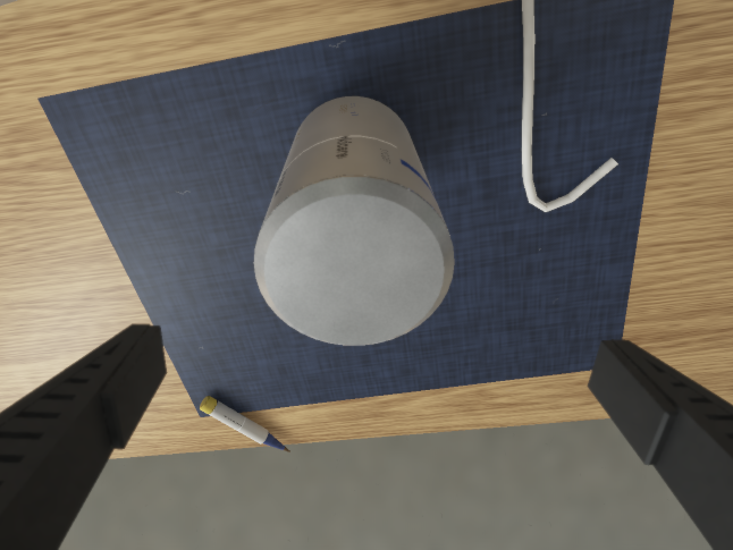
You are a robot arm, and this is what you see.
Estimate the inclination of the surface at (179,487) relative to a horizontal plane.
90 degrees

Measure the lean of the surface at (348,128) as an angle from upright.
0 degrees

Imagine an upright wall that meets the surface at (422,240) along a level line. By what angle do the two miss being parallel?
90 degrees

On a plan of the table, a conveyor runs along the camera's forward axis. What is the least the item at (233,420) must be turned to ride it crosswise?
45 degrees

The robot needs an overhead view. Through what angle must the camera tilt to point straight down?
34 degrees

